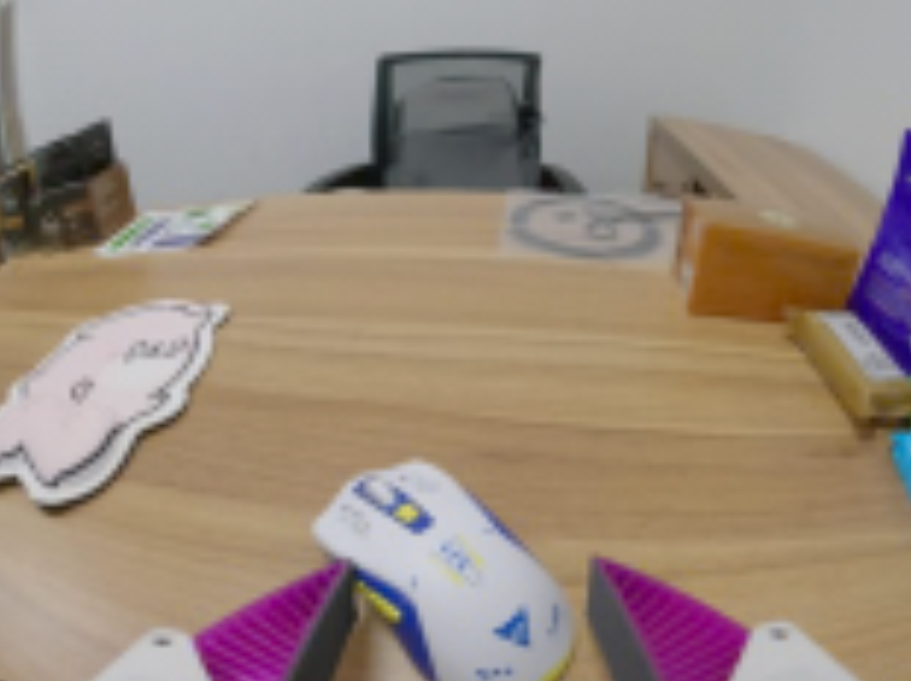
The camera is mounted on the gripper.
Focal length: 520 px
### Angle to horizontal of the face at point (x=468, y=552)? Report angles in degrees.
9

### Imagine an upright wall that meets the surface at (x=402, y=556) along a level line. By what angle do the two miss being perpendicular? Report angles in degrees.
18

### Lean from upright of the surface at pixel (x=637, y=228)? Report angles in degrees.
88

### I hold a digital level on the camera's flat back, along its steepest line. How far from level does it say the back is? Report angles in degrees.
55

